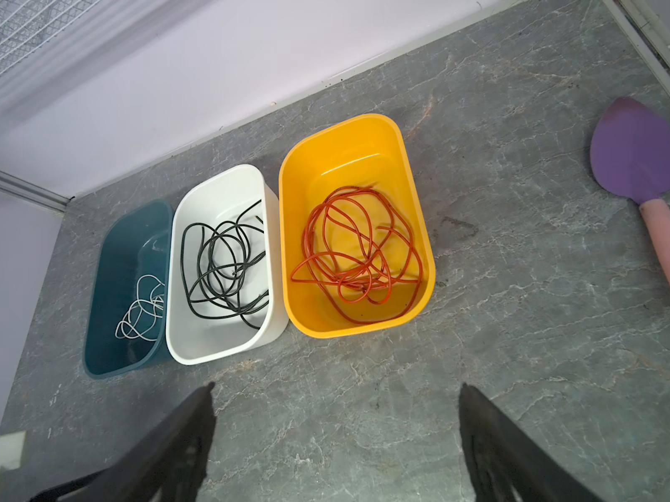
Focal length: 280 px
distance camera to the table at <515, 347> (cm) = 27.7
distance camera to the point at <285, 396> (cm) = 35.1
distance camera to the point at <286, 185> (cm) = 37.2
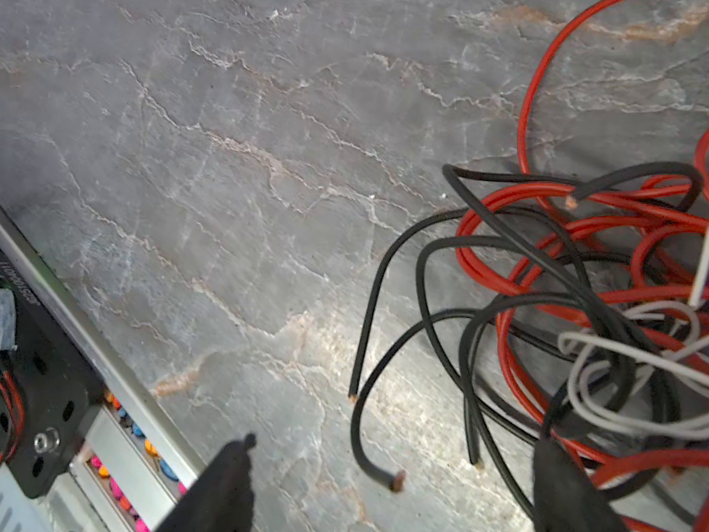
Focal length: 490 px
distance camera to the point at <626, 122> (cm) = 17.5
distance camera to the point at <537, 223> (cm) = 18.7
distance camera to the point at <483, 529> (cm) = 20.0
